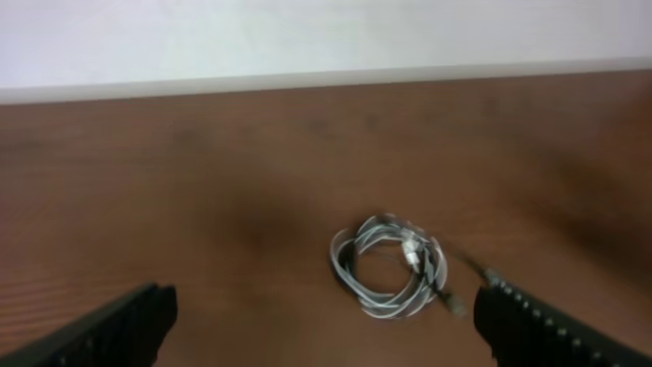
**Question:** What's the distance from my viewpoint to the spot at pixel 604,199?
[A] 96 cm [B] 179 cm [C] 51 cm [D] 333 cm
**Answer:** C

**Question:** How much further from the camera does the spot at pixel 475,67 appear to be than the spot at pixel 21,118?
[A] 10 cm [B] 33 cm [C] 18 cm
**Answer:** C

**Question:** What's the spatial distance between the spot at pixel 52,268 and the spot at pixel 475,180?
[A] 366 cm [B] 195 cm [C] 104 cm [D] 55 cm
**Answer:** D

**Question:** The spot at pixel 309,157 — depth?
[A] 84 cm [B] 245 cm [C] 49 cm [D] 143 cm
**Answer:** C

